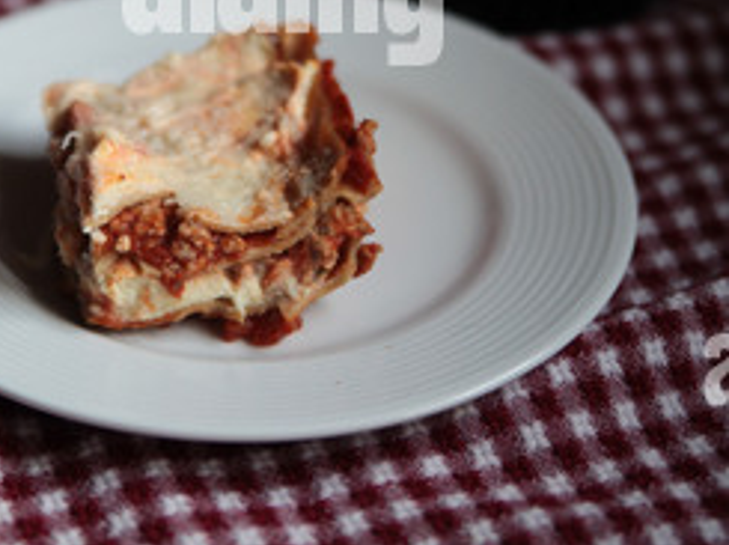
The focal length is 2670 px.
Q: Is the breadth of the slice of lasagna smaller than 3.3 cm? Reply YES or NO.
A: NO
Q: Need depth of the slice of lasagna from the camera. Measure in cm.
A: ~73.5 cm
